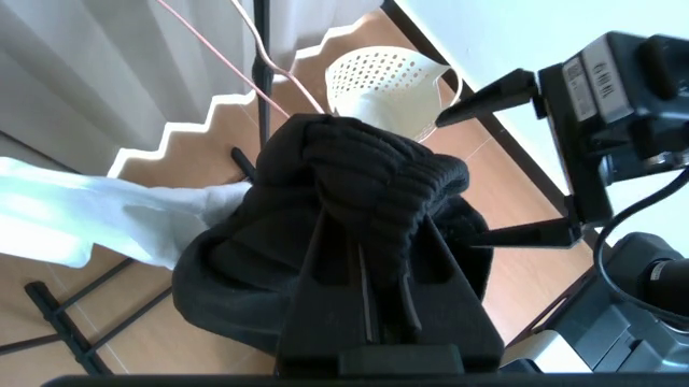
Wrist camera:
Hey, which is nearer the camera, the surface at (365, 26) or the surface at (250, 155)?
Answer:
the surface at (250, 155)
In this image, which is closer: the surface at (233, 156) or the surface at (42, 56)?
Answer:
the surface at (42, 56)
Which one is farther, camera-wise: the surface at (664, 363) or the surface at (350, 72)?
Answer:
the surface at (350, 72)
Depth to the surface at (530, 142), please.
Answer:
147 cm
